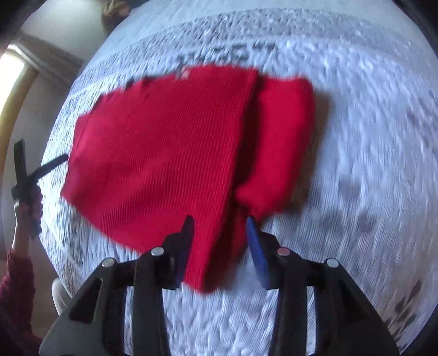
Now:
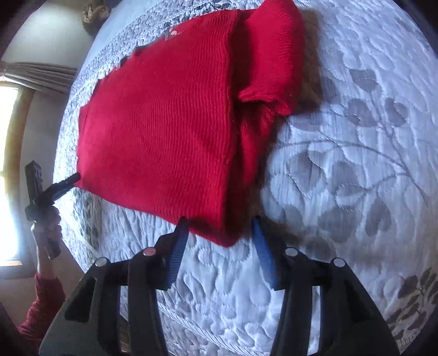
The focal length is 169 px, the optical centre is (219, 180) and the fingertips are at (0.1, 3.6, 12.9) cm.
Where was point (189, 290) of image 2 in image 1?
[170, 323]
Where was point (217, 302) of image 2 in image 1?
[193, 334]
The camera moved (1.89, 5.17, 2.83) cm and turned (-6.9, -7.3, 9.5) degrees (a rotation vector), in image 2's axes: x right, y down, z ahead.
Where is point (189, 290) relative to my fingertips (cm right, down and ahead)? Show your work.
In image 1: (170, 323)
Lens distortion: too large to triangulate
Depth by eye ≈ 14.6 cm
Right of the camera ≈ -3.1 cm
Down from the camera ≈ 11.5 cm
Offset = (right, down, depth) - fingertips = (-3.1, 11.5, 14.6) - (0.1, 3.6, 12.9) = (-3.2, 7.9, 1.7) cm
Between the fingers? no
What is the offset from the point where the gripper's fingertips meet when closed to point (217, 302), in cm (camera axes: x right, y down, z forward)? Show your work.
In image 1: (193, 334)
Lens distortion: noticeable, but triangulation still works here
Corrected for the turn = (193, 334) rotated by (6.9, 7.3, -9.5) degrees = (238, 300)
Disparity in x = 238 - 217 = 21 px
Pixels from centre = 238 - 219 = 19 px
Depth = (focal length · move right - pixels from centre · move ahead) / disparity = (169 · 1.89 - 19 · 2.83) / 21 = (319.41 - 53.77) / 21 = 265.64 / 21 = 12.6 cm
Right of the camera ≈ -0.2 cm
Down from the camera ≈ 11.3 cm
Offset = (right, down, depth) - fingertips = (-0.2, 11.3, 12.6) - (0.1, 3.6, 12.9) = (-0.3, 7.7, -0.3) cm
Between the fingers? no
